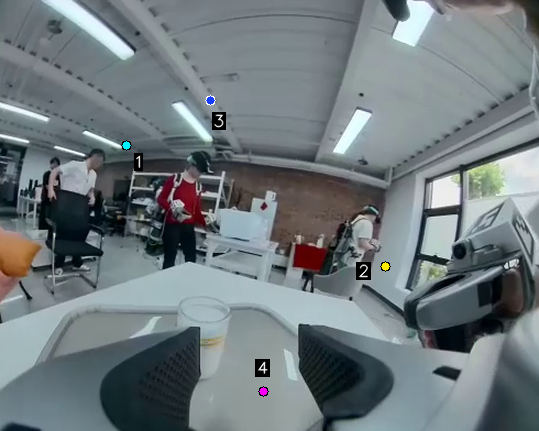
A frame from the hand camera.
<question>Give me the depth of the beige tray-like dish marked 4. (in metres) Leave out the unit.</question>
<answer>0.12</answer>
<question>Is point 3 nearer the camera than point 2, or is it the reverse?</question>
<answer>point 3</answer>
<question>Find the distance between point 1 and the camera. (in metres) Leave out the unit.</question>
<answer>3.93</answer>
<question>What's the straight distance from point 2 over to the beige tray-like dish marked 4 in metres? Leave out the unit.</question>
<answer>4.07</answer>
